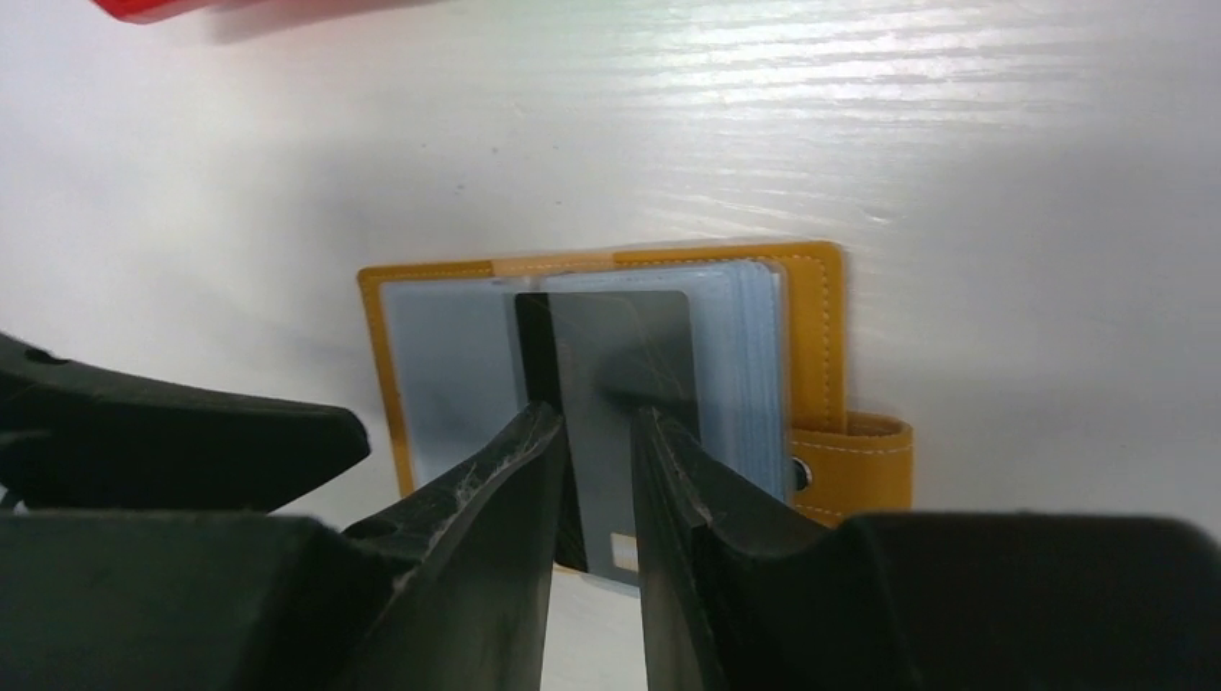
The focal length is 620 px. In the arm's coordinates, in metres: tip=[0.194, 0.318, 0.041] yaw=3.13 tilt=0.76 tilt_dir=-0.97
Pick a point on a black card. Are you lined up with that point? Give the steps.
Black card: pixel (608, 360)
Going straight down, the gripper lands at: (638, 389)
Offset right in the picture ~ -0.009 m
Offset up in the picture ~ 0.007 m
Picture right, in the arm's axes = (cos(yaw), sin(yaw)) = (cos(3.13), sin(3.13)) = (-1.000, 0.012)
Picture up, in the arm's axes = (-sin(yaw), cos(yaw)) = (-0.012, -1.000)
Move = offset right * picture right + offset up * picture up = -0.009 * (-1.000, 0.012) + 0.007 * (-0.012, -1.000) = (0.009, -0.007) m
Goal = tip + move = (0.194, 0.318) + (0.009, -0.007) = (0.203, 0.311) m
Length of the move = sqrt(0.009**2 + (-0.007)**2) = 0.011 m
Lined up (within 0.02 m)? 0.011 < 0.02, so yes
